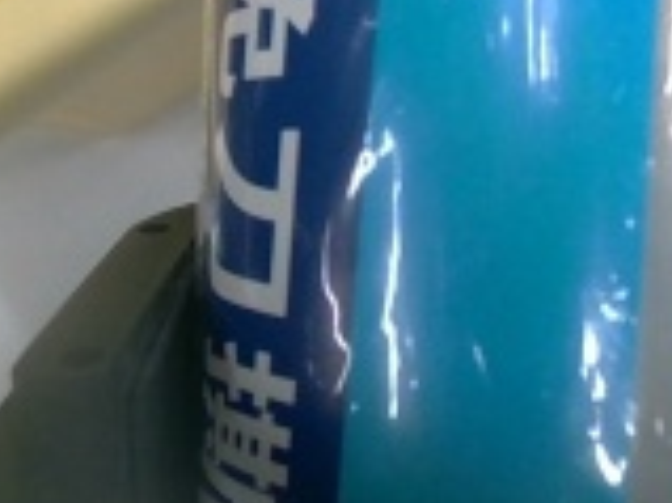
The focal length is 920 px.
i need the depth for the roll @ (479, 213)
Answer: 0.065 m
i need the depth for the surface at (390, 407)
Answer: 0.067 m
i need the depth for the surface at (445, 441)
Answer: 0.066 m
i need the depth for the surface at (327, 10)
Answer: 0.067 m
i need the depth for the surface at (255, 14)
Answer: 0.070 m
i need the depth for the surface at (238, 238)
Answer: 0.073 m
